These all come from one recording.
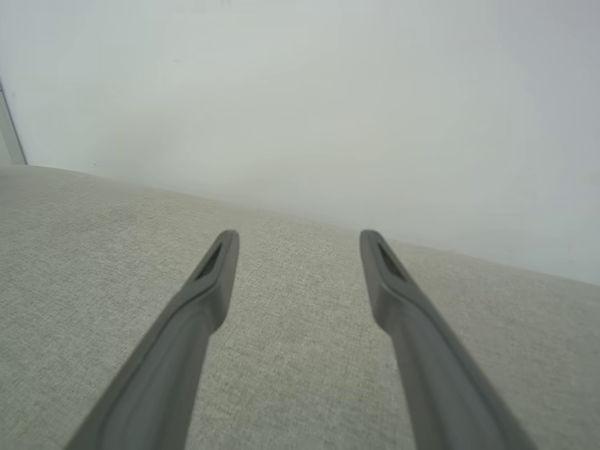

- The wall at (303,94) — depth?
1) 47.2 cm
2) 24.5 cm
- 1
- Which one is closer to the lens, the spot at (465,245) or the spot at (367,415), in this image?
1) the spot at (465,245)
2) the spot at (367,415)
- 2
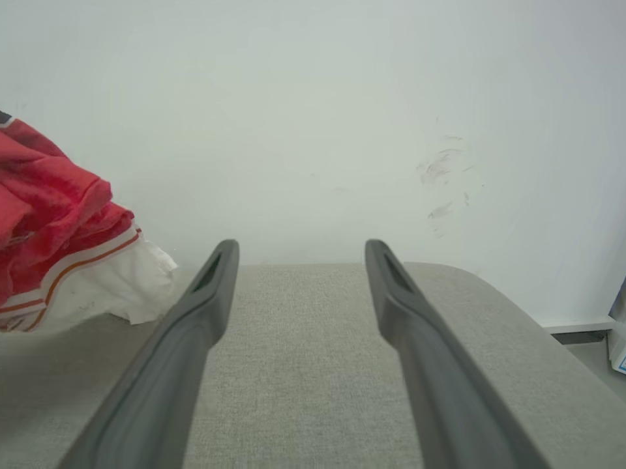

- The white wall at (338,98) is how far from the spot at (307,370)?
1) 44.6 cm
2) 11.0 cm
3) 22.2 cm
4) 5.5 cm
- 1
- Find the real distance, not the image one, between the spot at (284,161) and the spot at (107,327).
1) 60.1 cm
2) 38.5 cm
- 2
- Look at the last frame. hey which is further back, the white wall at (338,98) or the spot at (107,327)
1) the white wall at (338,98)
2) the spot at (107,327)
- 1
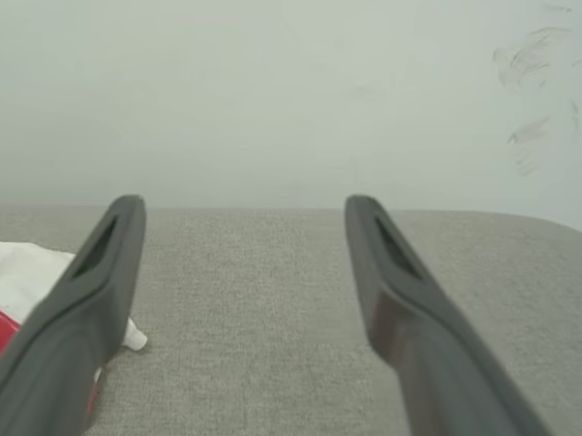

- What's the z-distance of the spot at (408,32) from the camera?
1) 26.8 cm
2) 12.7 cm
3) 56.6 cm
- 3
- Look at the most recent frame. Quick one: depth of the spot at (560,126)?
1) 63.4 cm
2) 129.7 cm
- 1
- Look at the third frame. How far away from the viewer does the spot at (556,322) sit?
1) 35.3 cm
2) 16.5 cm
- 1
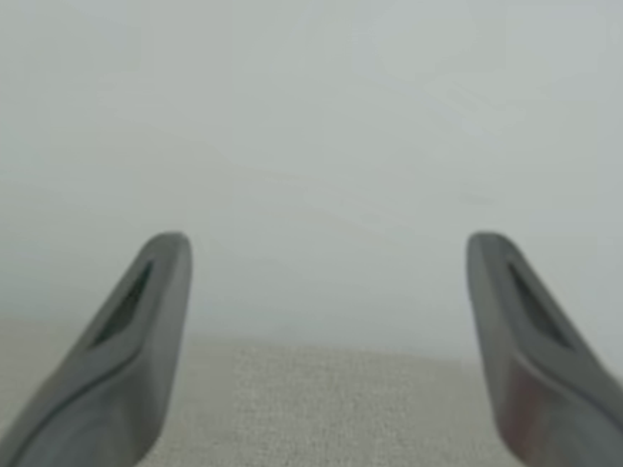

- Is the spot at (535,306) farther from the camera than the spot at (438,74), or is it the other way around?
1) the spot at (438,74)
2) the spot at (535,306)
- 1
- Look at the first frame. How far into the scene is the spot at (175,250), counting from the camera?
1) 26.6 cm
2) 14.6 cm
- 1
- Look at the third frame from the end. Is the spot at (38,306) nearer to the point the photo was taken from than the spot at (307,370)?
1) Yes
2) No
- 1
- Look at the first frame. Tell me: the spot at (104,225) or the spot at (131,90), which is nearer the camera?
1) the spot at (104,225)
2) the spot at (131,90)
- 1
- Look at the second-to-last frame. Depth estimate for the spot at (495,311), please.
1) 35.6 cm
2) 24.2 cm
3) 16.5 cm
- 1
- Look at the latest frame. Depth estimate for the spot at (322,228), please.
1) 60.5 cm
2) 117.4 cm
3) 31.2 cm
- 1
